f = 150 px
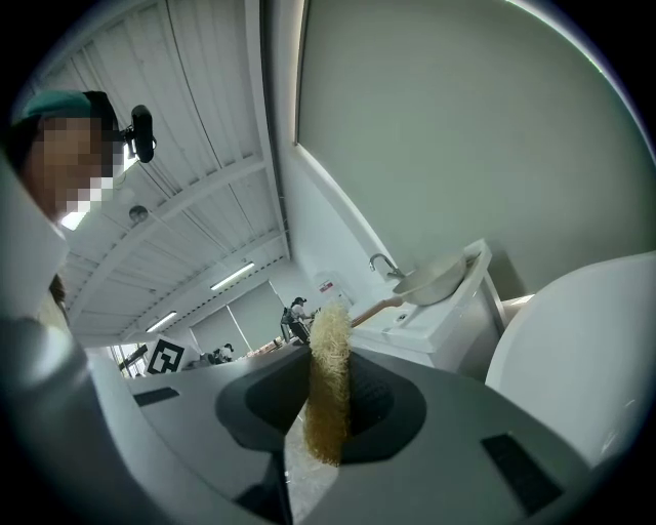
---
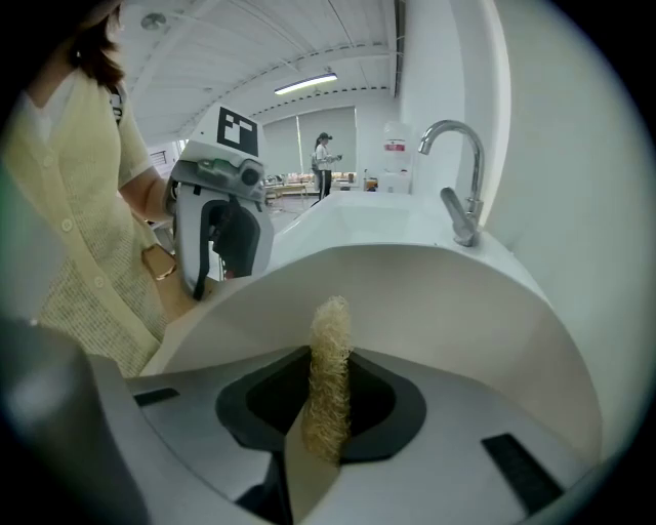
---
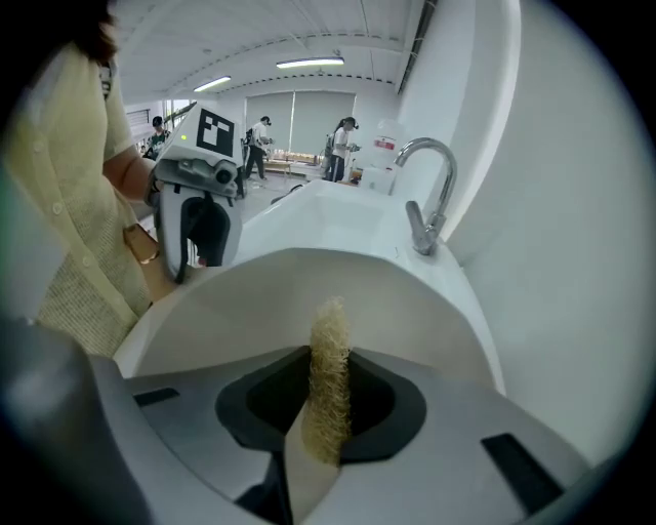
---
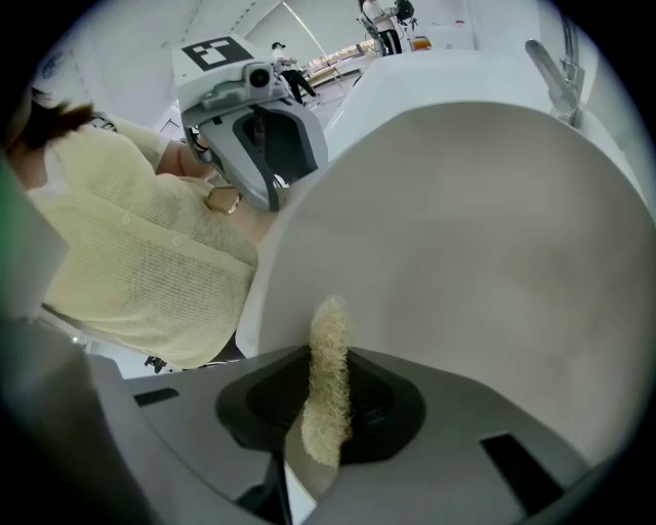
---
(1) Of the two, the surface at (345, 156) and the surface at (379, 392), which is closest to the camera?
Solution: surface at (379, 392)
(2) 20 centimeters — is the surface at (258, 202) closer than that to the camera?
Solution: Yes
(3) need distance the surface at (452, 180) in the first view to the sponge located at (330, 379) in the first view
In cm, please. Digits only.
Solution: 87.2
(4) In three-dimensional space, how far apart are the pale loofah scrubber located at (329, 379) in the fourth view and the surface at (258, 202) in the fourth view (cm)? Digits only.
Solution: 12.5
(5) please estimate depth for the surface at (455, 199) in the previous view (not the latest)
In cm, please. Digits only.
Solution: 46.9
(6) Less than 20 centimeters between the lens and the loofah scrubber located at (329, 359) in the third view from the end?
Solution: Yes
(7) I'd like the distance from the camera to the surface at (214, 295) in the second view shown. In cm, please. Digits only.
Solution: 10.4
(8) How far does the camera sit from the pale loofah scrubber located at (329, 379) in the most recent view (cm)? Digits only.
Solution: 8.3
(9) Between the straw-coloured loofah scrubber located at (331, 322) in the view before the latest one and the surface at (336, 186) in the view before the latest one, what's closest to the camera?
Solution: straw-coloured loofah scrubber located at (331, 322) in the view before the latest one
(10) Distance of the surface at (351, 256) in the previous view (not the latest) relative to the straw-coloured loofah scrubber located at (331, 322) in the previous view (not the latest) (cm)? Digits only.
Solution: 10.2
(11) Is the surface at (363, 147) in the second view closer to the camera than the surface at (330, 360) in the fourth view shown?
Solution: No
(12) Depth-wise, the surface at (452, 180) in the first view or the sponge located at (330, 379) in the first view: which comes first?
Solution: sponge located at (330, 379) in the first view
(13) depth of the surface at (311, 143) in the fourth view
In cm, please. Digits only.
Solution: 11.2
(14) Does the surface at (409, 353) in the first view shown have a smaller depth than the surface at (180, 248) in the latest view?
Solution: No
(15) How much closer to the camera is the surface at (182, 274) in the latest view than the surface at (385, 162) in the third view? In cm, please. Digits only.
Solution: 110.0
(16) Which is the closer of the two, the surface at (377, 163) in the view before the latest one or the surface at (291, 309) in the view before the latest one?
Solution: surface at (291, 309) in the view before the latest one
